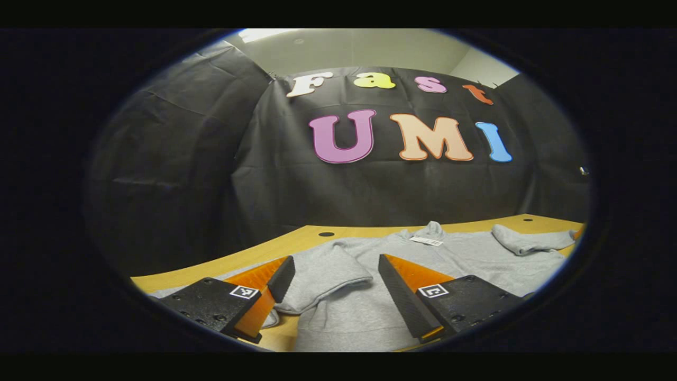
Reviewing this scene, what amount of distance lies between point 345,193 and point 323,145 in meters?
0.25

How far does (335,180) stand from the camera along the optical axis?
68.4 cm

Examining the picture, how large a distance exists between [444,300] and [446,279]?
36 mm

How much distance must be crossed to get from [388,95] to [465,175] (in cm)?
53.8

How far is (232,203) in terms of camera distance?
2.332 feet

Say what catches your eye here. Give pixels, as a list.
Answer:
- grey garment [455, 251]
- white tag [426, 241]
- desk [296, 241]

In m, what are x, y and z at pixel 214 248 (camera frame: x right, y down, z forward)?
(-0.565, 0.279, 0.580)

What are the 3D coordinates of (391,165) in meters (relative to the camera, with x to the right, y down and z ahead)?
(0.208, -0.133, 0.640)

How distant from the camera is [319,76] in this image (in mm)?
694

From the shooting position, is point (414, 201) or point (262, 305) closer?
point (262, 305)

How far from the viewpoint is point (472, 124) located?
54.1 cm

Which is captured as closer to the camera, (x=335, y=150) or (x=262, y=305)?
(x=262, y=305)

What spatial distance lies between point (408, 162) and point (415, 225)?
0.29m

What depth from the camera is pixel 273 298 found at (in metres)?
0.08

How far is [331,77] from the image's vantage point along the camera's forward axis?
2.253ft

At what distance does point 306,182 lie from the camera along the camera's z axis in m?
0.70

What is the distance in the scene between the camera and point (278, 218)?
0.73 m

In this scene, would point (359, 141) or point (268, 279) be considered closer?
point (268, 279)
